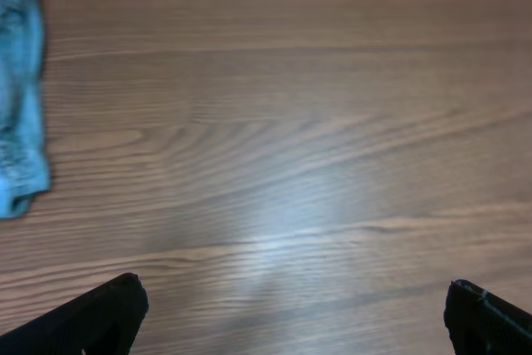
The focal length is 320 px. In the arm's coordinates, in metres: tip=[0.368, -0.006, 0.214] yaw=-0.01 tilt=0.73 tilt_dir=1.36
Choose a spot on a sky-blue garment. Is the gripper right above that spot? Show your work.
Sky-blue garment: pixel (13, 163)
Going straight down, the gripper lands at: (253, 271)
Gap right in the picture: about -0.199 m
Gap up in the picture: about 0.084 m
Picture right, in the arm's axes = (cos(yaw), sin(yaw)) = (cos(-0.01), sin(-0.01)) = (1.000, -0.010)
Picture up, in the arm's axes = (-sin(yaw), cos(yaw)) = (0.010, 1.000)
Move = gap right * picture right + gap up * picture up = -0.199 * (1.000, -0.010) + 0.084 * (0.010, 1.000) = (-0.198, 0.086) m
New position = tip + move = (0.368, -0.006) + (-0.198, 0.086) = (0.170, 0.080) m
Distance to move = sqrt((-0.198)^2 + 0.086^2) = 0.216 m
Lined up (within 0.02 m)? 0.216 >= 0.02, so no
